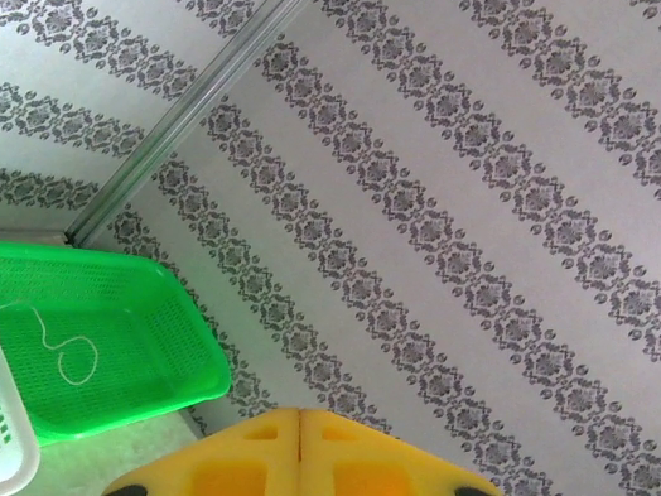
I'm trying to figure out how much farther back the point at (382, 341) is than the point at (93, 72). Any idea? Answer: 10.6 centimeters
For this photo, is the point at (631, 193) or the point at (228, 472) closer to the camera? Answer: The point at (228, 472)
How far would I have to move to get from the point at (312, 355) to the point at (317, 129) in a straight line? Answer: 35.4 centimeters
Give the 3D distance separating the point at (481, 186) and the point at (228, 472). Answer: 68.1 centimeters
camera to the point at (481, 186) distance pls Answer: 70.4 centimeters
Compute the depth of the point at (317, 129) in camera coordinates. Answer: 77.3 centimeters
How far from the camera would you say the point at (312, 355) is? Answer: 78.5 centimeters
